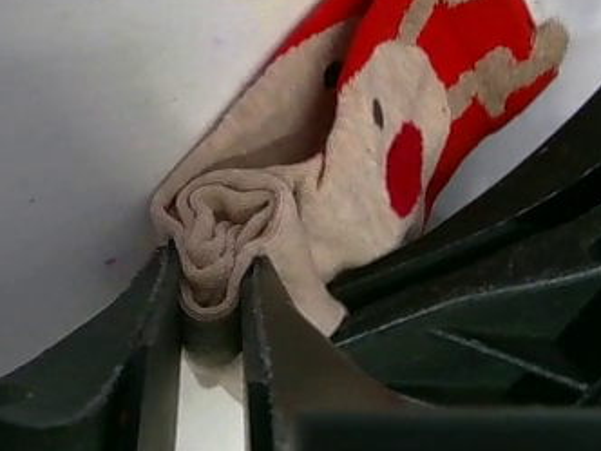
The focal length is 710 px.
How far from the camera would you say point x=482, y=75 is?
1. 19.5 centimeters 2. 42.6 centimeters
1.
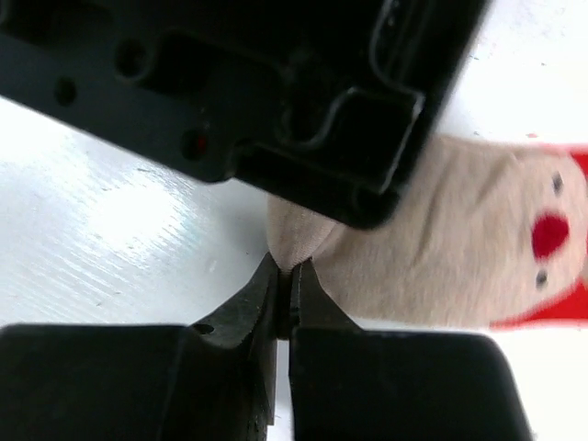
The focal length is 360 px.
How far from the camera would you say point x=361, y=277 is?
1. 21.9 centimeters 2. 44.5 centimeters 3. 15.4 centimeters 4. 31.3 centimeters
3.
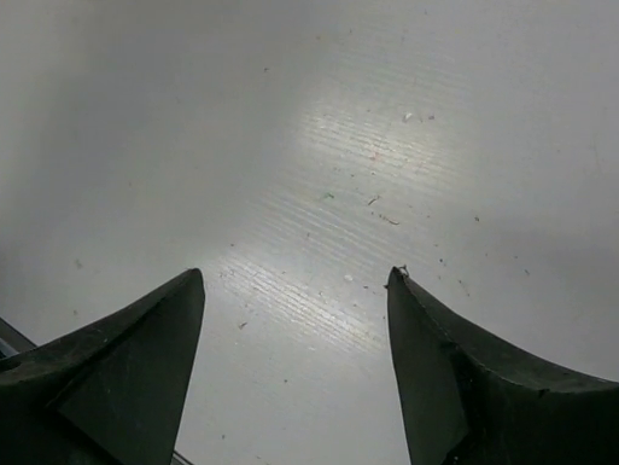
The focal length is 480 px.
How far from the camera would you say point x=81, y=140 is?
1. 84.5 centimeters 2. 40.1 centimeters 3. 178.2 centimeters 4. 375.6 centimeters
2.
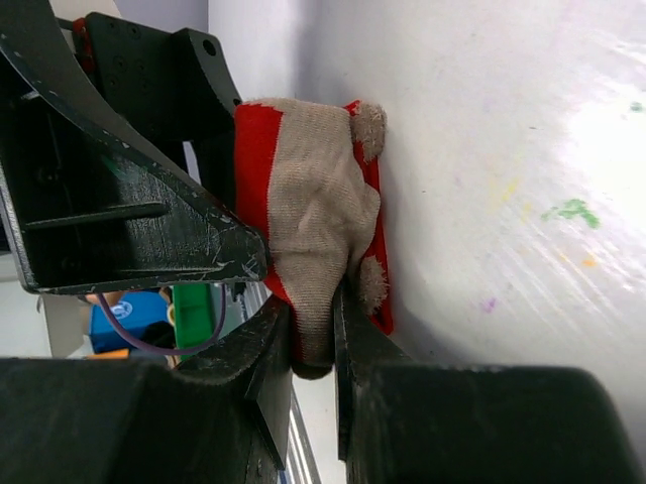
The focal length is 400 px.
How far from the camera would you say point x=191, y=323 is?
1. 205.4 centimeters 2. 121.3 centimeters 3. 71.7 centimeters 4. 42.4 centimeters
3.
